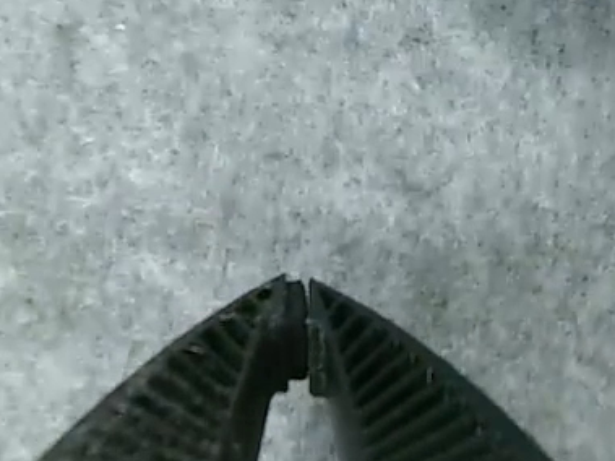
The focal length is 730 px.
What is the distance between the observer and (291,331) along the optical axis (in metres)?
0.12

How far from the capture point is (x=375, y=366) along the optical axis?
0.359 ft

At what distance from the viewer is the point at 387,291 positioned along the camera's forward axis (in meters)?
0.14

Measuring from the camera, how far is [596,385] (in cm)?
14.0

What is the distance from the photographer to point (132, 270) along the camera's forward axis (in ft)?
0.46

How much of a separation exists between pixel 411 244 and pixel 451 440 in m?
0.05

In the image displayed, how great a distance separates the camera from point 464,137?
139 mm

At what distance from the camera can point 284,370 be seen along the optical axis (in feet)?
0.40

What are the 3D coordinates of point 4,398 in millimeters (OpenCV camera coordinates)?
(-55, 30, 139)

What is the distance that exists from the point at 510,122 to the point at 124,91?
7.3cm

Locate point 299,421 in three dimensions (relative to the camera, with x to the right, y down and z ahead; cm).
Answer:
(-0.1, 3.4, 13.6)

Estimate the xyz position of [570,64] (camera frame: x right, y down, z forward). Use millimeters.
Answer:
(51, -32, 138)

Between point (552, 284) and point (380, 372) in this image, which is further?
point (552, 284)

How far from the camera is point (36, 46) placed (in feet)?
0.46

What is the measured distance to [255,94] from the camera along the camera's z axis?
0.14 meters

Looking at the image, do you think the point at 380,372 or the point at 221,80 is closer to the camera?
the point at 380,372

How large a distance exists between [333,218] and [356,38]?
1.36 inches

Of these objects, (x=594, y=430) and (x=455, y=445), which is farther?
(x=594, y=430)

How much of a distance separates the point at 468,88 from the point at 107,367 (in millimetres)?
85

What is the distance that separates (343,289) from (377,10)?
5.3 centimetres

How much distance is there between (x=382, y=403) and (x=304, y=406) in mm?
38
